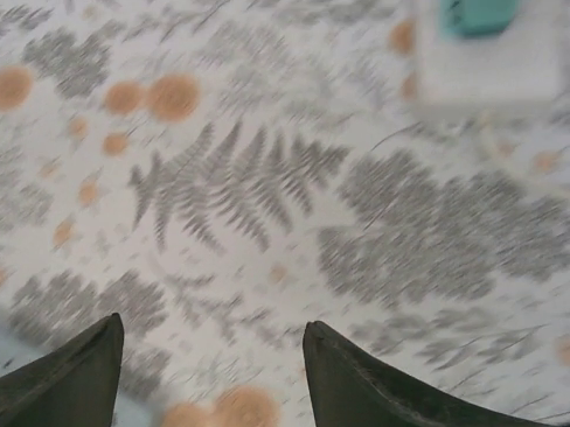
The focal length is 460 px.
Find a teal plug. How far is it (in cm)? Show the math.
Position in the image: (471, 15)
Edges: (443, 15), (515, 15)
Apparent size = 515 - 443 = 72 px
Physical size ≈ 4.5 cm
Depth = focal length * physical size / apparent size = 460 * 4.5 / 72 = 28.8 cm
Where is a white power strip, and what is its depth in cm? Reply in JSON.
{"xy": [505, 75], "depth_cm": 29.1}
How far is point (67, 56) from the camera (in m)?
0.379
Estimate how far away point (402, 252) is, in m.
0.293
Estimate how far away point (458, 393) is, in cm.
27.0
